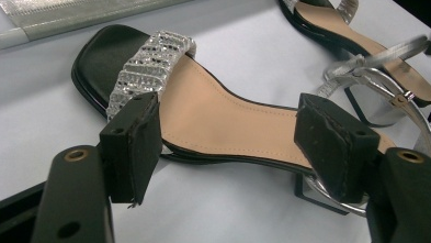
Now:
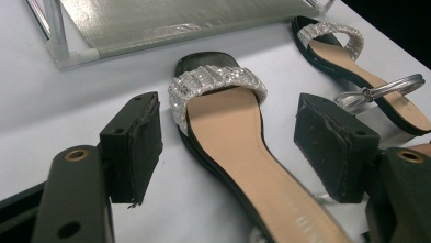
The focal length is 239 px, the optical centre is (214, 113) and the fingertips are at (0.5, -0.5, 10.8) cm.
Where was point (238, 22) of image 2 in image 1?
out of view
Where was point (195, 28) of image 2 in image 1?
out of view
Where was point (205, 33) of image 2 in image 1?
[169, 1]
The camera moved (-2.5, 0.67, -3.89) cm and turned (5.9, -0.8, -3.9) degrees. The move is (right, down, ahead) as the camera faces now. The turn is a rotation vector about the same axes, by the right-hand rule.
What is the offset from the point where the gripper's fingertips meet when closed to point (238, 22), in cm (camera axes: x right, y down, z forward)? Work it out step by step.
Same point in image 1: out of view, so can't triangulate
Depth by eye ≈ 33.1 cm
Right of the camera = (x - centre x) × depth / focal length = (238 - 214) × 33.1 / 239 = 3.3 cm
Down from the camera = (y - centre y) × depth / focal length = (22 - 113) × 33.1 / 239 = -12.6 cm
From the fingertips = (right, down, depth) - fingertips = (3.3, -12.6, 33.1) - (0.5, -0.5, 10.8) = (2.8, -12.1, 22.3) cm
Between the fingers? no
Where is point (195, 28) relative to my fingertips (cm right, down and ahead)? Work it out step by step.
Same point in image 1: out of view, so can't triangulate
Depth by eye ≈ 29.5 cm
Right of the camera = (x - centre x) × depth / focal length = (195 - 214) × 29.5 / 239 = -2.3 cm
Down from the camera = (y - centre y) × depth / focal length = (28 - 113) × 29.5 / 239 = -10.5 cm
From the fingertips = (right, down, depth) - fingertips = (-2.3, -10.5, 29.5) - (0.5, -0.5, 10.8) = (-2.8, -10.0, 18.7) cm
Between the fingers? no
